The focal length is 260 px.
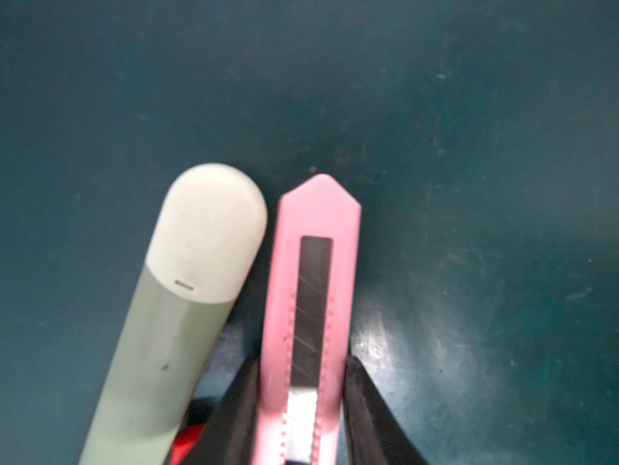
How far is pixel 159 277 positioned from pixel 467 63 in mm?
105

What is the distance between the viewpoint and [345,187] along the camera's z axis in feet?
0.270

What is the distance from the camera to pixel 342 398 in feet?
0.282

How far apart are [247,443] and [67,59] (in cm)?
11.6

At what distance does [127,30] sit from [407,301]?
11.7 cm

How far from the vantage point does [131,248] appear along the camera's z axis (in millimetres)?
84

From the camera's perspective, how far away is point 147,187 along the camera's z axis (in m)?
0.080

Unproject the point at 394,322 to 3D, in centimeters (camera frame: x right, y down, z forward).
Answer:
(3.0, 3.0, 9.4)

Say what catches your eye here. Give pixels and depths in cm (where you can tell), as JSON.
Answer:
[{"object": "dark green counter", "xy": [498, 160], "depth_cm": 8.2}, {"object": "art knife", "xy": [310, 305], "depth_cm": 8.2}, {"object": "red knife", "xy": [187, 438]}, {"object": "grey-green knife", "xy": [176, 321], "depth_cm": 7.5}]

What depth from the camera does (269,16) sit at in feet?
0.235

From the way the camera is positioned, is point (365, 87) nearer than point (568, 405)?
Yes

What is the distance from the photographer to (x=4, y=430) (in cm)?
9.9

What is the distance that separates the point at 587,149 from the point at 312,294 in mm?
95

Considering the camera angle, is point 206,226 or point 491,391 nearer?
point 206,226

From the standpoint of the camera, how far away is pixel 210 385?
0.097m

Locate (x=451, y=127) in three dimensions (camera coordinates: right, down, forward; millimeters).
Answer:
(43, -30, 80)

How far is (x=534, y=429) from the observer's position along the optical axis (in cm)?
10.6
